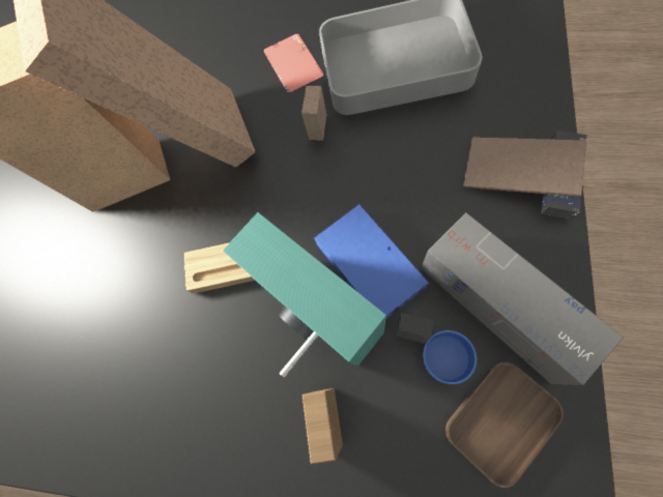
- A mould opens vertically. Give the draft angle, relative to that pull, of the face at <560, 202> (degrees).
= 90
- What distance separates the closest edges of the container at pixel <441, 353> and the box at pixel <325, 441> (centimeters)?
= 9.2
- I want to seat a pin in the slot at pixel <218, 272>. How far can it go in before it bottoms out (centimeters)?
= 0.6
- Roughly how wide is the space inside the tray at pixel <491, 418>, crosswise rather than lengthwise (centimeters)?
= 6.8
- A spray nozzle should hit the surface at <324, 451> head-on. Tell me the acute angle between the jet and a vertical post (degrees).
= 0
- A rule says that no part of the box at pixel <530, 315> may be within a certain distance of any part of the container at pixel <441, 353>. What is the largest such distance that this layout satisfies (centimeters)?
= 2.8
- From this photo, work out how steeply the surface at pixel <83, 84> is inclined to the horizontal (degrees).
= 90
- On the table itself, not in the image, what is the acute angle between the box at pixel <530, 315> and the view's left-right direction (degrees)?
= 46
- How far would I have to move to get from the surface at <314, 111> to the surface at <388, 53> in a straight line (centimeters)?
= 16.0
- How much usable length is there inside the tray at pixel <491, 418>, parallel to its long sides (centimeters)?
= 9.3
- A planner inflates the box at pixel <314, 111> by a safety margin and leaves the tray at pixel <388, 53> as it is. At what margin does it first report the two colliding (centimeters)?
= 1.3
